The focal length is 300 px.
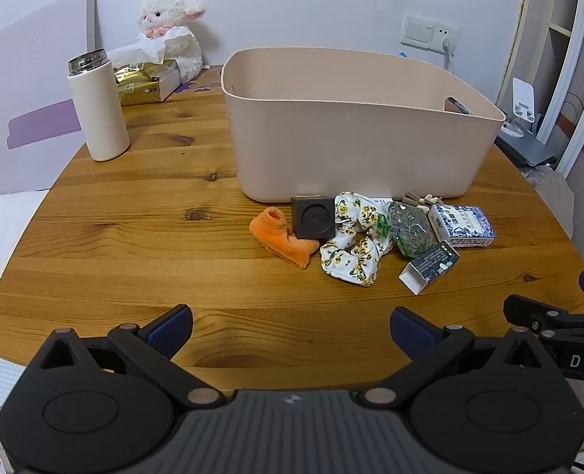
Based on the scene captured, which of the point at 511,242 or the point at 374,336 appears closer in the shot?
the point at 374,336

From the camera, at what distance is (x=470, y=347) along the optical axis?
8.1cm

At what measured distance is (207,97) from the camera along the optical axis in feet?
1.62

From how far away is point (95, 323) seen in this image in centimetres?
20.2

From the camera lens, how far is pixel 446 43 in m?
0.61

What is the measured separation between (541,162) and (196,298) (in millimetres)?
782

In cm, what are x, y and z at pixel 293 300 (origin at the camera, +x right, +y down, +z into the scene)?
(0.1, 4.9, 23.0)

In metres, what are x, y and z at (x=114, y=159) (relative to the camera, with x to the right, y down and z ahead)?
(-0.248, -0.108, 0.359)

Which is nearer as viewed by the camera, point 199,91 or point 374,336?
point 374,336

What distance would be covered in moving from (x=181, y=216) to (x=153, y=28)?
1.597 feet

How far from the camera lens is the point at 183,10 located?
0.47 m

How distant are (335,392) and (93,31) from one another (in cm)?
84.1

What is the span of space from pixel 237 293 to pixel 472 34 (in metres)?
0.90

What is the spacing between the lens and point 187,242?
0.26 meters

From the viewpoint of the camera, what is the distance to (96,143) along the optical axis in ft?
1.09

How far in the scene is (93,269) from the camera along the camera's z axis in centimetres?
23.7

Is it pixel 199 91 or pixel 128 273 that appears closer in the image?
pixel 128 273
